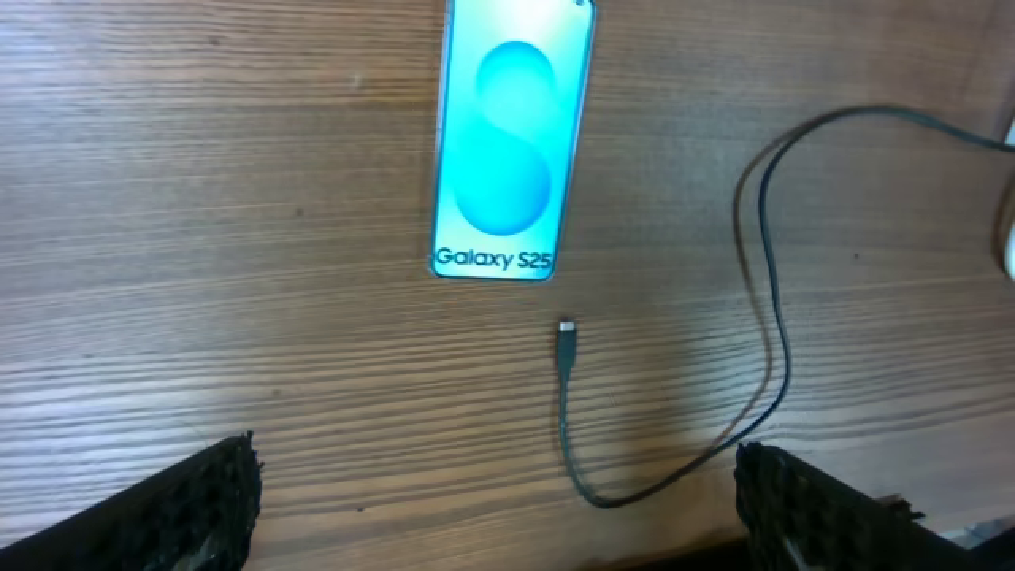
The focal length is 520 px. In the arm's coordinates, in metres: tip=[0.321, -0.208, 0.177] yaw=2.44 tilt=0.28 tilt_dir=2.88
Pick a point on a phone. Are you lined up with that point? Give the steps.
Phone: at (516, 40)
Going straight down, the gripper lands at: (415, 233)
Gap right in the image ≈ 0.051 m
Gap up in the image ≈ 0.093 m
Image right, in the arm's axes = (cos(yaw), sin(yaw)) = (cos(2.44), sin(2.44)) = (-0.764, 0.645)
Image up, in the arm's axes = (-sin(yaw), cos(yaw)) = (-0.645, -0.764)
Move = gap right × image right + gap up × image up = 0.051 × (-0.764, 0.645) + 0.093 × (-0.645, -0.764) = (-0.099, -0.038) m
Target = tip + move = (0.321, -0.208) + (-0.099, -0.038) = (0.222, -0.246) m
Length of the move = √((-0.099)² + (-0.038)²) = 0.106 m
Lined up (within 0.02 m)? 0.106 ≥ 0.02, so no
